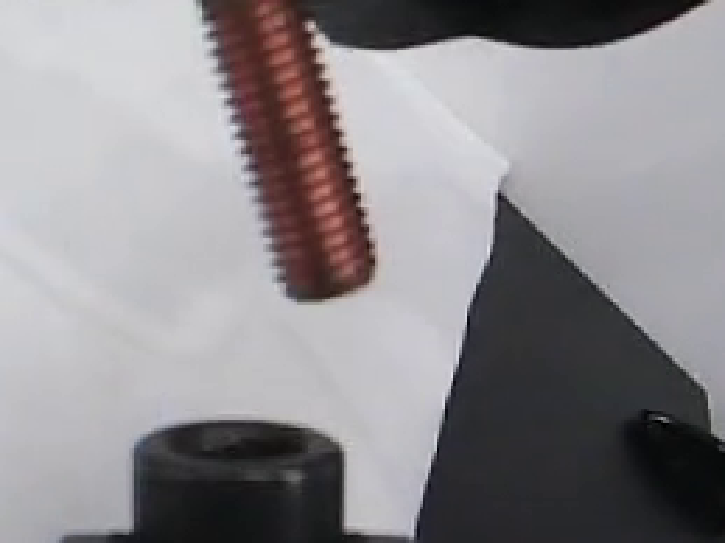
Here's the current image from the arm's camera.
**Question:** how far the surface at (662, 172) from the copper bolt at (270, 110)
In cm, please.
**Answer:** About 58.2 cm apart.

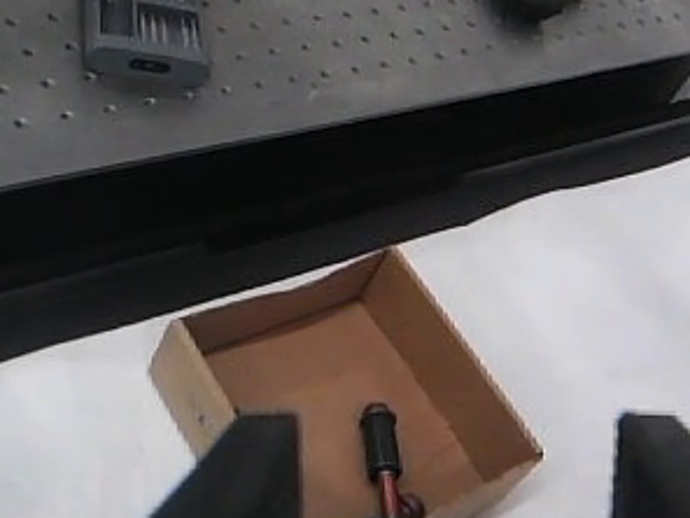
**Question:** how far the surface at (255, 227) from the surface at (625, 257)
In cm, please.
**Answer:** About 26.2 cm apart.

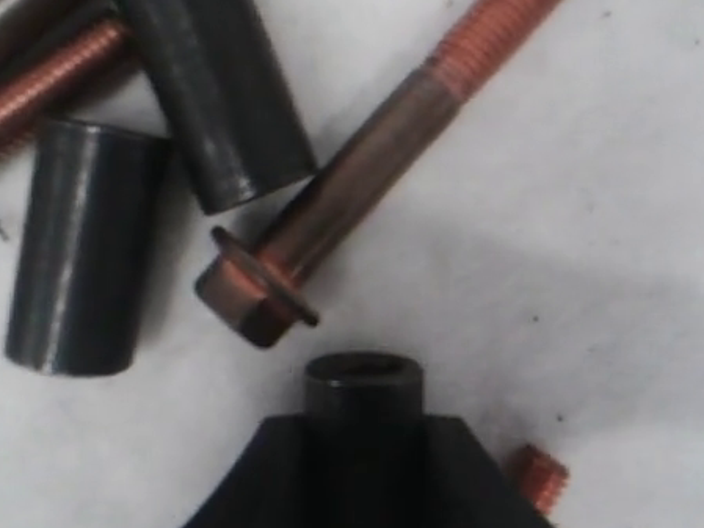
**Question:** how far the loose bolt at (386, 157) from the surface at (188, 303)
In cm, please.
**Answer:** About 3.8 cm apart.

